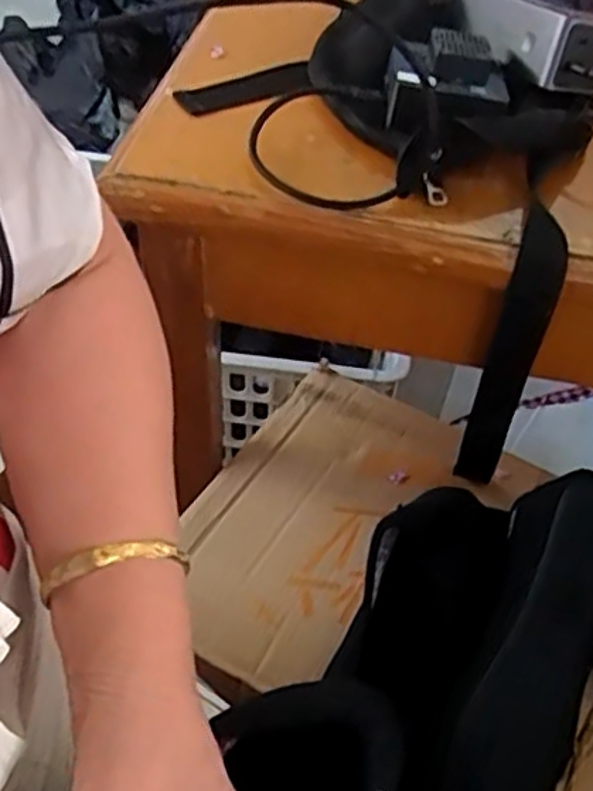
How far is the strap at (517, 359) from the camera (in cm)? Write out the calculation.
Endpoints: (553, 217), (476, 485)
True span ≈ 20.0 cm
Span in the image = √((553 − 476)² + (485 − 217)²) = 279 px
Focal length ≈ 790 px
Distance from the camera = focal length × true span ÷ span in the image = 790 × 20.0 ÷ 279 = 56.6 cm
